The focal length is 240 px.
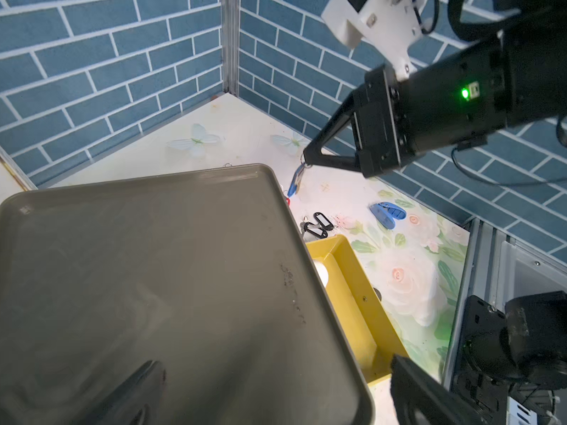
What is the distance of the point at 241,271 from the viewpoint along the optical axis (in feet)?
0.545

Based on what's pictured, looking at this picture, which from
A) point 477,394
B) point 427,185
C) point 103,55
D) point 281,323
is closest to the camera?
point 281,323

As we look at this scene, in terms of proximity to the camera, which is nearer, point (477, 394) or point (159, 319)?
point (159, 319)

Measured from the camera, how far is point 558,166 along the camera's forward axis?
0.453m

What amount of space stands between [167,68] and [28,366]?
1.919 feet

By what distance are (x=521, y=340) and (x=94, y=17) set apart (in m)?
0.750

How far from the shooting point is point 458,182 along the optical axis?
0.554m

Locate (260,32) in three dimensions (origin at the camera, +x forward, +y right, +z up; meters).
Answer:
(0.622, -0.059, 0.418)

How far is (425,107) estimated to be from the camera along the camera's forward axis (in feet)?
0.566

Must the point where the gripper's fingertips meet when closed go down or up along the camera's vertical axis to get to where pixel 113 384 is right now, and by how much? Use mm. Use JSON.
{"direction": "down", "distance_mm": 28}

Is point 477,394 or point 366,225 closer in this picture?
point 477,394

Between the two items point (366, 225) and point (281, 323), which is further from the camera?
point (366, 225)

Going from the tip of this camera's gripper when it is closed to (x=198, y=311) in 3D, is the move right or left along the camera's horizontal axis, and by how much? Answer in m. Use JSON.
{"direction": "left", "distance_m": 0.051}

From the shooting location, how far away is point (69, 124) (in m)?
0.432

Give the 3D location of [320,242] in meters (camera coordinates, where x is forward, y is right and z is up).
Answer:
(0.388, 0.060, -0.048)

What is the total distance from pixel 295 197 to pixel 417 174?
31.8 centimetres

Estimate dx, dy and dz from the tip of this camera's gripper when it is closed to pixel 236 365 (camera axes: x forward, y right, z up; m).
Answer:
(0.041, -0.024, -0.027)

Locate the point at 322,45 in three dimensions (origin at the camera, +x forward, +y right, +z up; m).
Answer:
(0.561, 0.086, 0.348)

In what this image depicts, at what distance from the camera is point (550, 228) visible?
50.8cm

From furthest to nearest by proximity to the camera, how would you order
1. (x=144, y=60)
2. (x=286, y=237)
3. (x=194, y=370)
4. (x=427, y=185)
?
1. (x=427, y=185)
2. (x=144, y=60)
3. (x=286, y=237)
4. (x=194, y=370)

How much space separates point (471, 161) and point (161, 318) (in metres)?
0.623

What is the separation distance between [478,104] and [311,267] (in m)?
0.143

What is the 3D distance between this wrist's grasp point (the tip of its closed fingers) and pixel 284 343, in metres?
0.056

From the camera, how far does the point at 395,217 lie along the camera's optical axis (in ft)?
1.691

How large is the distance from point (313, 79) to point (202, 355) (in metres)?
0.626

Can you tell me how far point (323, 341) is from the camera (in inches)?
5.84

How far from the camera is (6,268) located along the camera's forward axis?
139 mm
